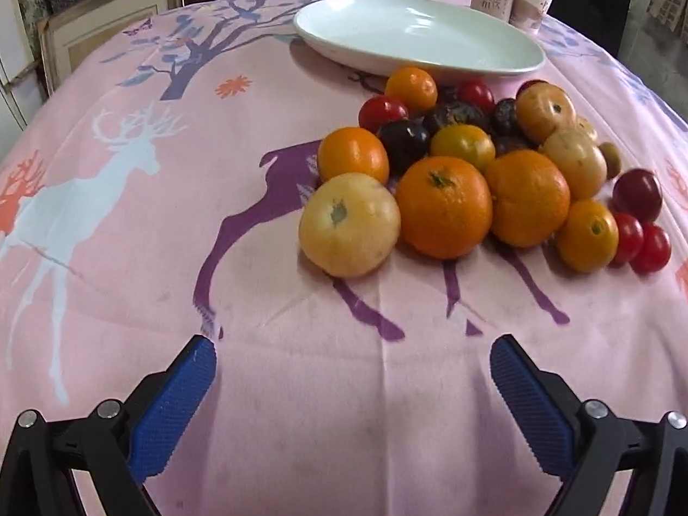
Prompt: If you sort the pale yellow fruit seen at (349, 225) and the paper cup by x ascending, which is at index 0, the paper cup or the pale yellow fruit seen at (349, 225)?
Response: the pale yellow fruit

Prompt: A speaker who always confuses left and right asks for 'the left one' of the pale yellow fruit seen at (349, 225) and the paper cup in this picture. Which do they actually want, the paper cup or the pale yellow fruit seen at (349, 225)?
Response: the paper cup

